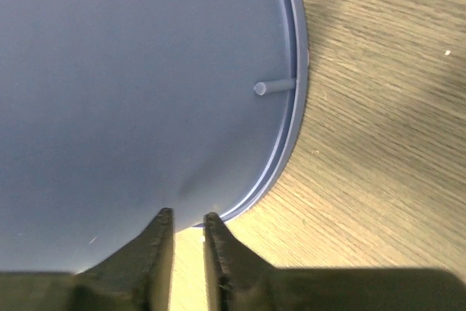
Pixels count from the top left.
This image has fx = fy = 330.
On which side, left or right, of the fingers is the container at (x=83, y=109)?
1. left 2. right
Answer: 1.
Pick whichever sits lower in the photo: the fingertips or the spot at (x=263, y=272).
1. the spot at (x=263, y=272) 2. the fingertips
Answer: 1.
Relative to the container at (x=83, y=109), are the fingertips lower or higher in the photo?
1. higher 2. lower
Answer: 2.
